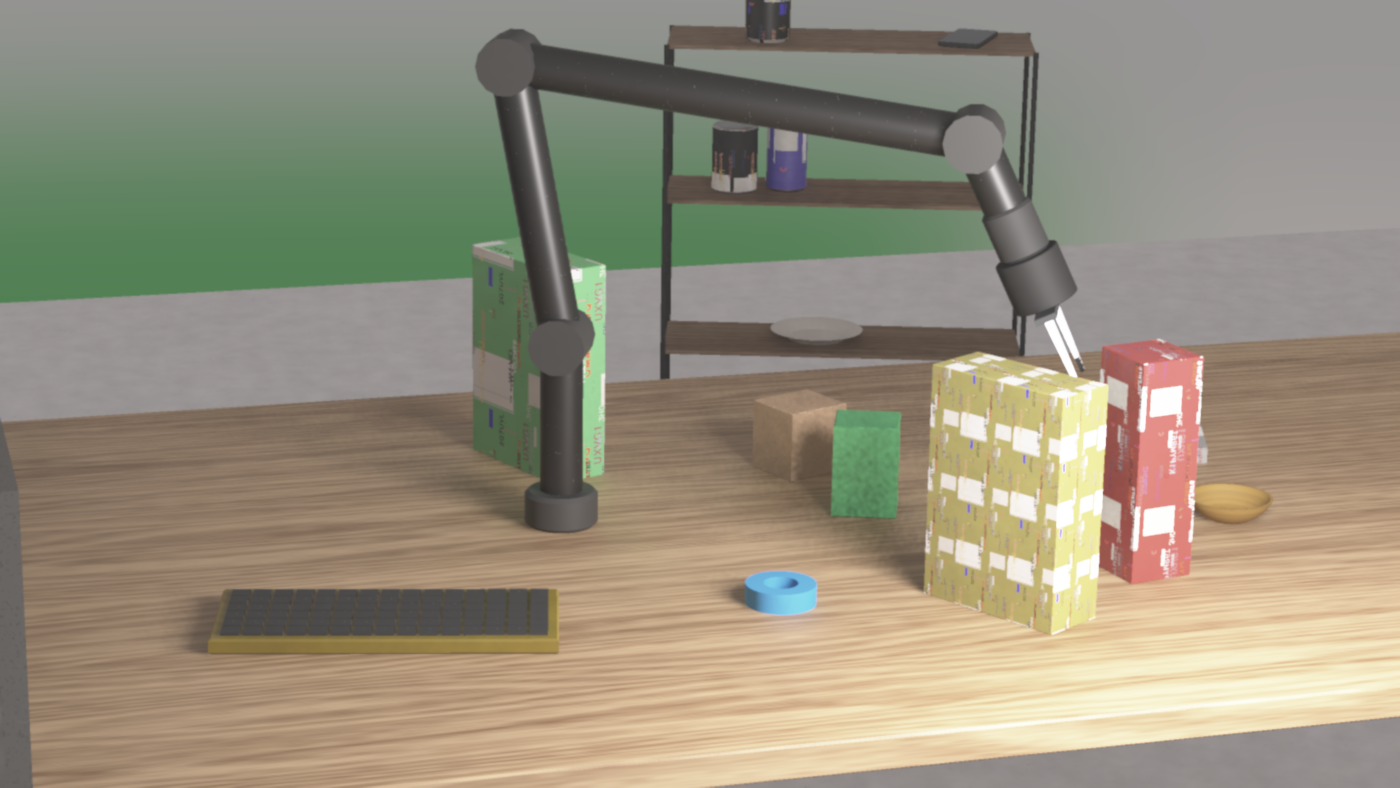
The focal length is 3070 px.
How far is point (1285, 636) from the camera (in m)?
2.722
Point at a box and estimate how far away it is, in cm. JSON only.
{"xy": [1149, 459], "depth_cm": 281.8}
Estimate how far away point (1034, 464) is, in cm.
269.1
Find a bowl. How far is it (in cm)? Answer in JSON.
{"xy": [1231, 502], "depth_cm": 306.4}
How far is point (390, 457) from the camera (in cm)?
318.7
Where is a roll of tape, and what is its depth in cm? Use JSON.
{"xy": [780, 592], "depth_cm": 275.5}
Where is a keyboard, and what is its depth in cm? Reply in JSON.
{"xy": [386, 621], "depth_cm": 267.3}
